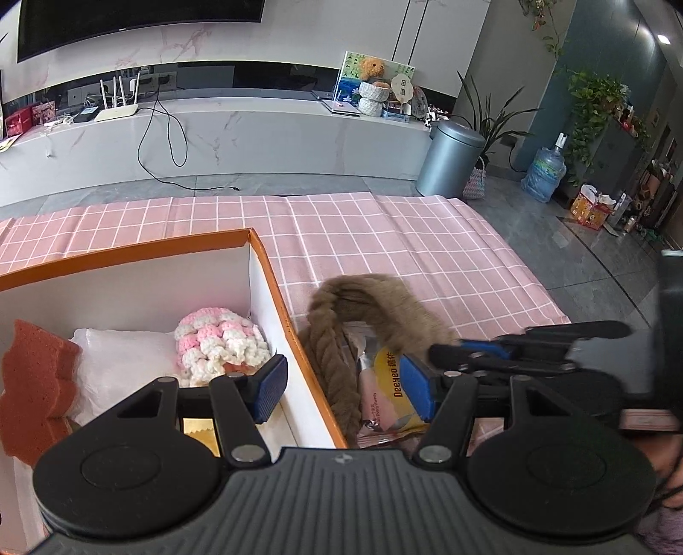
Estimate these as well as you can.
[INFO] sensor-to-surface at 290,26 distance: 109 centimeters.
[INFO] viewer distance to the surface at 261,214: 46 centimeters.
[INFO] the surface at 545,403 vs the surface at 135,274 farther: The surface at 135,274.
